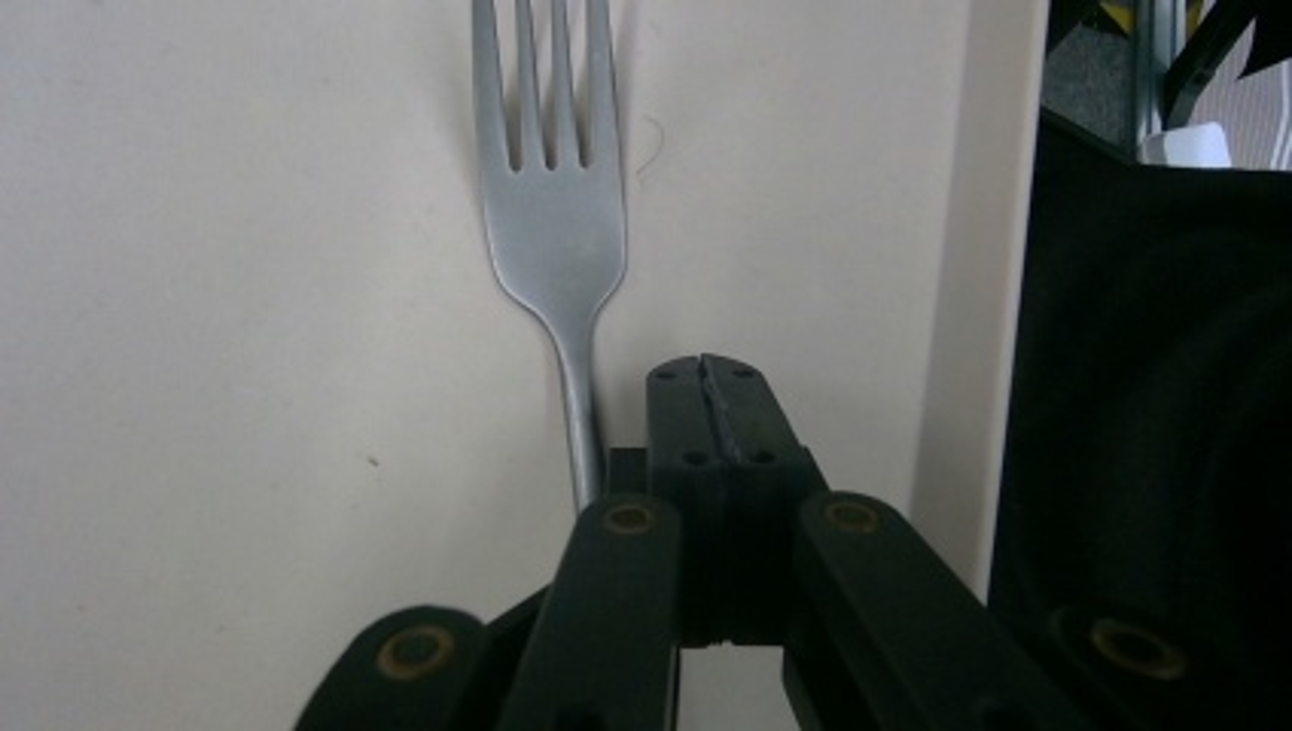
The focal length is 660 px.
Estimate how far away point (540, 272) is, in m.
0.11
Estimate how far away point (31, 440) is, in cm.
9.8
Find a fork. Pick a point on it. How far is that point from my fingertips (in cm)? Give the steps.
Where the fingertips would meet: pixel (702, 409), depth ≈ 11.4 cm
Fork: pixel (553, 229), depth ≈ 11.5 cm
Ahead = object depth - fingertip depth = 11.5 - 11.4 = 0.1 cm
Right of the fingertips ≈ -2.6 cm
Down from the fingertips ≈ -3.1 cm
Distance = √(ahead² + right² + down²) = √(0.1² + (-2.6)² + (-3.1)²) = 4.0 cm
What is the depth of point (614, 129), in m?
0.12
